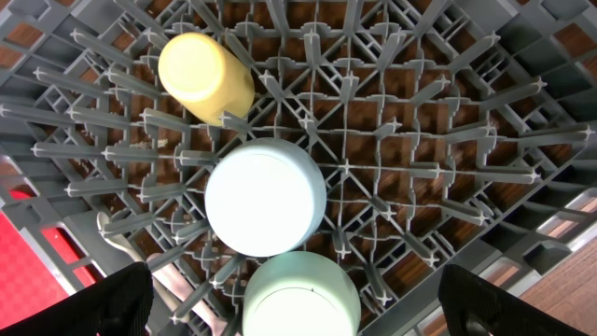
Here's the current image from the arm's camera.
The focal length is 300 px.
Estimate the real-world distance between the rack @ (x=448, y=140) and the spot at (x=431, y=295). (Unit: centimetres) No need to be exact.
I get 16 cm.
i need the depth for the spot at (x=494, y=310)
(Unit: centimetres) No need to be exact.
It's roughly 7 cm from the lens.
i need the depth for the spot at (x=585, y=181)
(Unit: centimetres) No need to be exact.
Around 29 cm.
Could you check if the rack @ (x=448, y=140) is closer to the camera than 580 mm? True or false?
True
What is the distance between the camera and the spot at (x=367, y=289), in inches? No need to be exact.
About 13 in from the camera.
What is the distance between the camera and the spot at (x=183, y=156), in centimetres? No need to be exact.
It's about 32 cm away.
